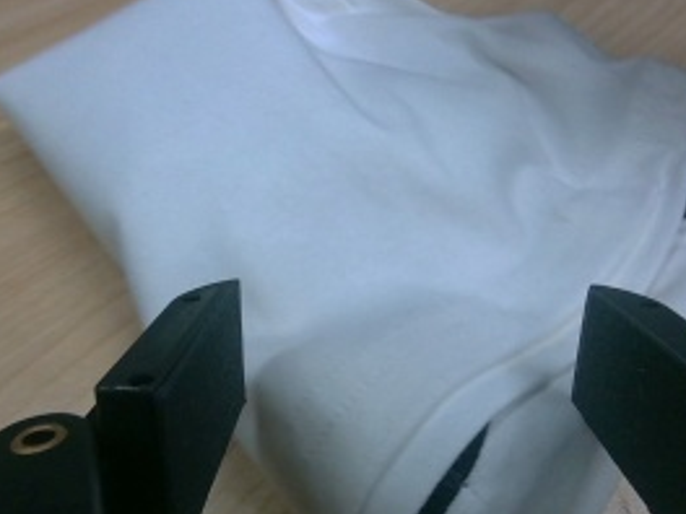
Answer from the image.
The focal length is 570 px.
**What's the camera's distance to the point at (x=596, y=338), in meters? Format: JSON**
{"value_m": 0.09}

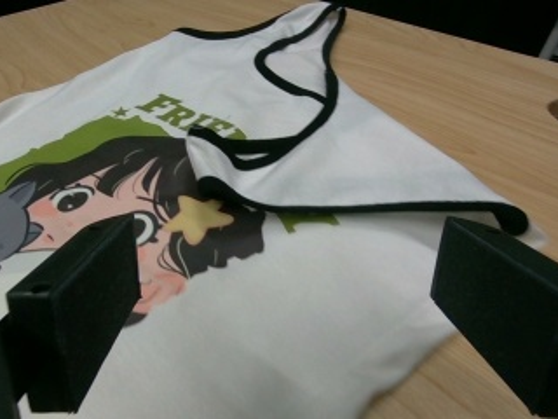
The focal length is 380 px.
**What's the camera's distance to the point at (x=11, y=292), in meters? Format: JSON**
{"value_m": 0.06}

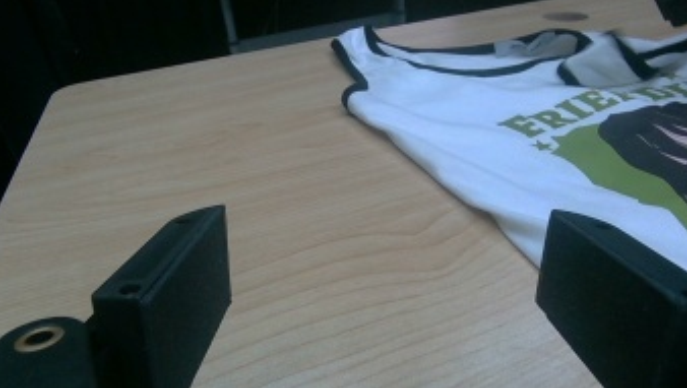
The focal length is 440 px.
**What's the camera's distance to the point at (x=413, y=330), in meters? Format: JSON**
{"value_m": 0.16}

